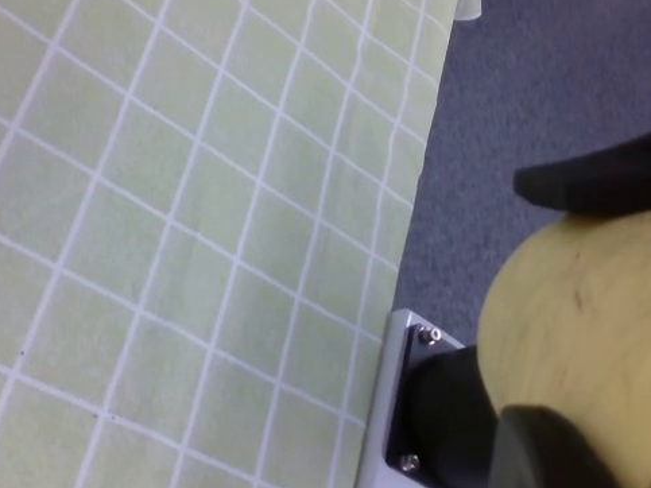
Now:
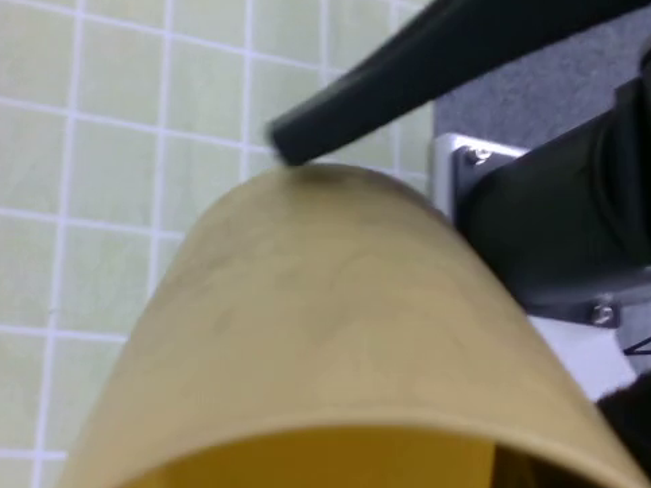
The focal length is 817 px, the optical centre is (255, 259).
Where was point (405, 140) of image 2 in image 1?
[368, 304]
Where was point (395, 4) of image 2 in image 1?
[383, 190]
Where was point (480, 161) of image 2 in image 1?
[432, 341]
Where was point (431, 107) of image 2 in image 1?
[395, 284]
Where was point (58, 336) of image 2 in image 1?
[25, 374]
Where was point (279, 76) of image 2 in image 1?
[280, 210]
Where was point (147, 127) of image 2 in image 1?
[160, 211]
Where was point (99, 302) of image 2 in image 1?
[72, 354]
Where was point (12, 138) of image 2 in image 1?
[39, 176]
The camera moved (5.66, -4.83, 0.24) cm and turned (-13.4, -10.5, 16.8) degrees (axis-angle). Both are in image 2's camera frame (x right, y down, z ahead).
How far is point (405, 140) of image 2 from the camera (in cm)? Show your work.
In image 1: (368, 304)
Lens distortion: small
Without the rotation = (368, 304) rotated by (13.4, 10.5, -16.8) degrees = (509, 51)
Disparity in x = 509 - 405 = 104 px
Pixels from centre = 509 - 255 = 254 px
Depth = (focal length × move right - pixels from centre × move ahead) / disparity = (817 × 5.66 - 254 × 0.24) / 104 = (4624.22 - 60.96) / 104 = 4563.26 / 104 = 43.9 cm
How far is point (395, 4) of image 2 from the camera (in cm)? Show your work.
In image 1: (383, 190)
Lens distortion: small
Without the rotation = (383, 190) rotated by (13.4, 10.5, -16.8) degrees = (495, -78)
Disparity in x = 495 - 395 = 100 px
Pixels from centre = 495 - 255 = 240 px
Depth = (focal length × move right - pixels from centre × move ahead) / disparity = (817 × 5.66 - 240 × 0.24) / 100 = (4624.22 - 57.6) / 100 = 4566.62 / 100 = 45.7 cm
